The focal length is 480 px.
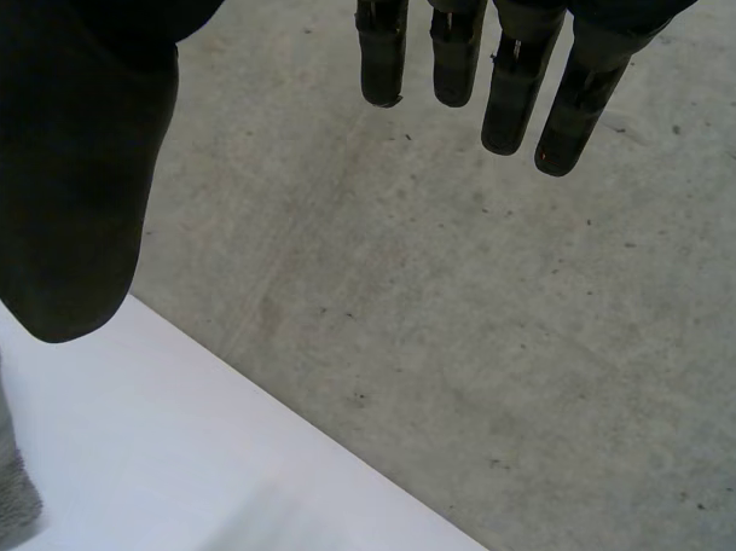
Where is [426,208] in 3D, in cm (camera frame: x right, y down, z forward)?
(8.0, -9.2, 65.7)

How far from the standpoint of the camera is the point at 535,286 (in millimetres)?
630

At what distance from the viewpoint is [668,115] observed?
1.936ft

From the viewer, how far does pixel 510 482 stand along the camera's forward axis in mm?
645

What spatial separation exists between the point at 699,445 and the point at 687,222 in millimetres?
278

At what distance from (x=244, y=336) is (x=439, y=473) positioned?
344 millimetres

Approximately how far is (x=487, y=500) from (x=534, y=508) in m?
0.06

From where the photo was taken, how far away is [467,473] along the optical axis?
2.155 feet

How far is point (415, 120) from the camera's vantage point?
2.154 feet

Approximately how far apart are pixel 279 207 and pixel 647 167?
0.49 metres

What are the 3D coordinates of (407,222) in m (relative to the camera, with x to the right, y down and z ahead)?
(0.055, -0.073, 0.663)

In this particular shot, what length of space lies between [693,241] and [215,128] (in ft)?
2.21

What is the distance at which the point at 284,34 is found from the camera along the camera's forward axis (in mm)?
691

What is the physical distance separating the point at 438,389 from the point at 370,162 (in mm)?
331

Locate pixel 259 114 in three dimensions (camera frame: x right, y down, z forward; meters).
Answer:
(-0.162, -0.240, 0.703)

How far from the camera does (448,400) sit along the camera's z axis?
25.94 inches

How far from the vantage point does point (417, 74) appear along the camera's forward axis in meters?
0.65

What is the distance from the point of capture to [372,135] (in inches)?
26.36
